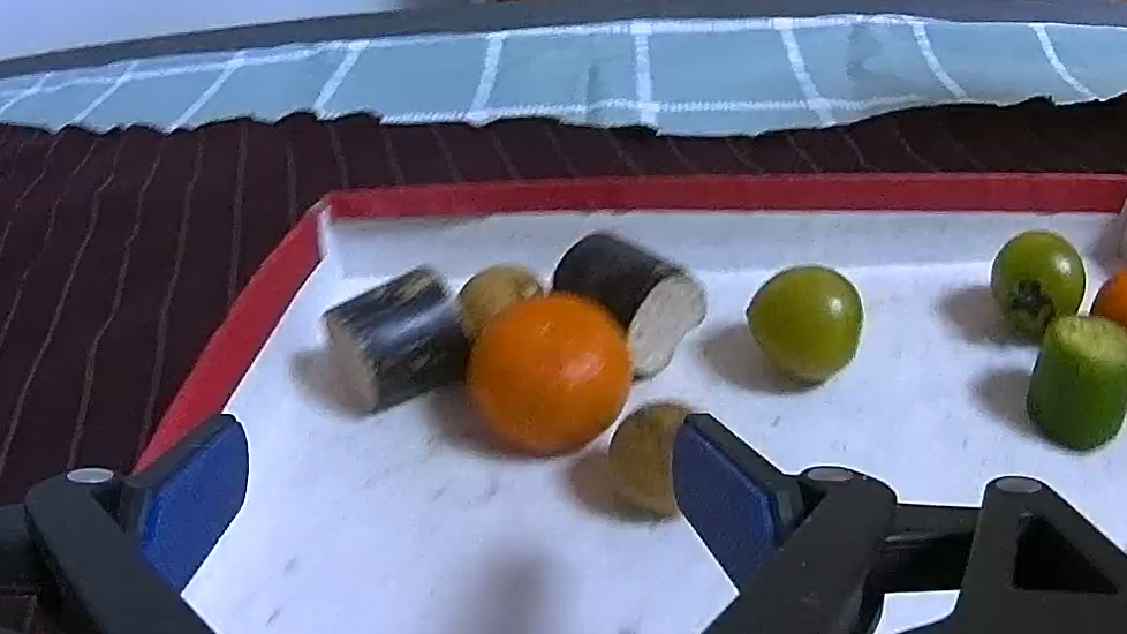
Query: Is the orange fruit at (550,368) slimmer than 3 centimeters?
A) Yes
B) No
Result: B
Query: Horizontally, relative to the green tomato at (1036,279), is the orange fruit at (550,368) left or right in the picture?
A) left
B) right
Result: A
